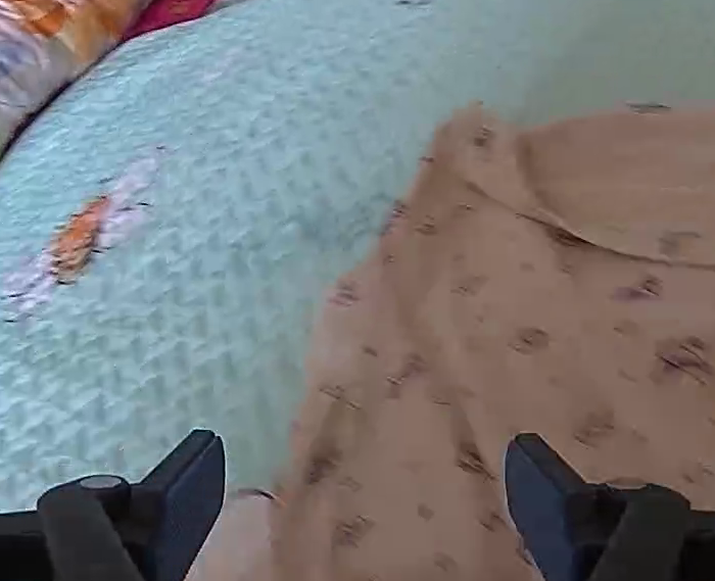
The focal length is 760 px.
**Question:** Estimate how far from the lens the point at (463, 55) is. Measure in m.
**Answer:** Looks like 0.356 m.

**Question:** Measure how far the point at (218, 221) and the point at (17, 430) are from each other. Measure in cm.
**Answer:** 13.4 cm or so.

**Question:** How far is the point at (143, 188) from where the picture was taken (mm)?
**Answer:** I'd say 401 mm.

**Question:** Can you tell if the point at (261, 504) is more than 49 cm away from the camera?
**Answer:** No

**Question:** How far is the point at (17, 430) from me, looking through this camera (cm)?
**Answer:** I'd say 31.4 cm.

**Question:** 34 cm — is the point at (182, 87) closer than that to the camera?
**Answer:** No

